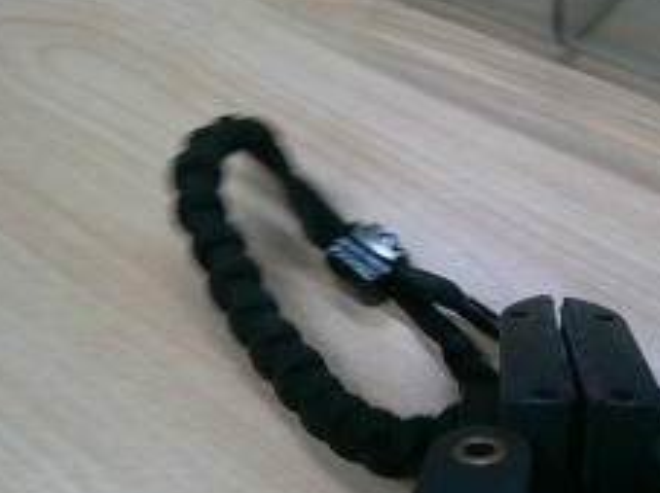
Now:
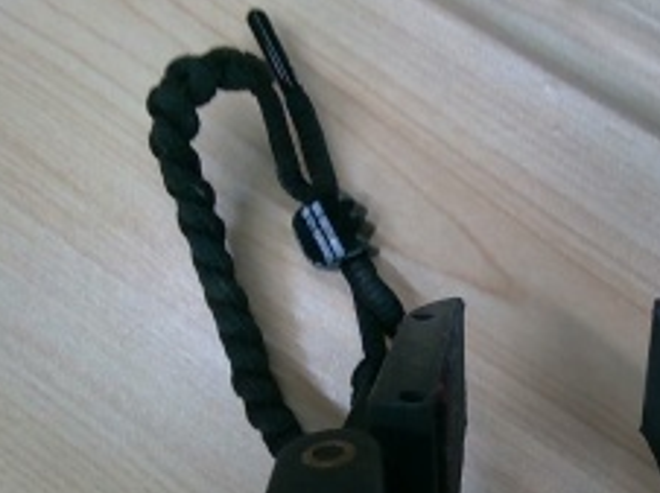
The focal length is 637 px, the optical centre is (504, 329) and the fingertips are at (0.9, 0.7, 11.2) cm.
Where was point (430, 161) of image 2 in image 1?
[439, 204]
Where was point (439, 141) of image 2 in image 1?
[447, 189]
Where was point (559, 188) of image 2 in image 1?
[561, 223]
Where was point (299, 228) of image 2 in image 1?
[330, 260]
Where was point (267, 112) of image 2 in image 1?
[278, 172]
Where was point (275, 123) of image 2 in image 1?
[288, 178]
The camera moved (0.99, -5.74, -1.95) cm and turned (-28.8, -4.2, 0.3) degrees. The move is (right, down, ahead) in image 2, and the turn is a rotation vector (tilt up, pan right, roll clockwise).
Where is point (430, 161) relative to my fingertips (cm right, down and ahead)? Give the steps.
Same point in image 1: (439, 204)
Lens distortion: small
With the camera's turn undone = (439, 204) rotated by (28.8, 4.2, -0.3) degrees = (474, -201)
Parallax in y = -201 − 161 = -362 px
Pixels from centre = -201 − 329 = -530 px
Depth = (focal length × move down − pixels from centre × move ahead) ÷ parallax = (637 × (-5.74) − (-530) × (-1.95)) ÷ (-362) = (-3656.38 − 1033.5) ÷ (-362) = -4689.88 ÷ (-362) = 13.0 cm
Right of the camera = (x − centre x) × depth ÷ focal length = (430 − 504) × 13.0 ÷ 637 = -1.5 cm
Down from the camera = (y − centre y) × depth ÷ focal length = (161 − 329) × 13.0 ÷ 637 = -3.4 cm
Offset = (right, down, depth) − fingertips = (-1.5, -3.4, 13.0) − (0.9, 0.7, 11.2) = (-2.4, -4.1, 1.8) cm
Between the fingers? no
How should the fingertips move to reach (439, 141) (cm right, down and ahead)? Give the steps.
Same point in image 1: (447, 189)
Lens distortion: small
With the camera's turn undone = (447, 189) rotated by (28.8, 4.2, -0.3) degrees = (483, -226)
Parallax in y = -226 − 141 = -367 px
Pixels from centre = -226 − 329 = -555 px
Depth = (focal length × move down − pixels from centre × move ahead) ÷ parallax = (637 × (-5.74) − (-555) × (-1.95)) ÷ (-367) = (-3656.38 − 1082.25) ÷ (-367) = -4738.63 ÷ (-367) = 12.9 cm
Right of the camera = (x − centre x) × depth ÷ focal length = (439 − 504) × 12.9 ÷ 637 = -1.3 cm
Down from the camera = (y − centre y) × depth ÷ focal length = (141 − 329) × 12.9 ÷ 637 = -3.8 cm
Offset = (right, down, depth) − fingertips = (-1.3, -3.8, 12.9) − (0.9, 0.7, 11.2) = (-2.2, -4.5, 1.7) cm
Between the fingers? no
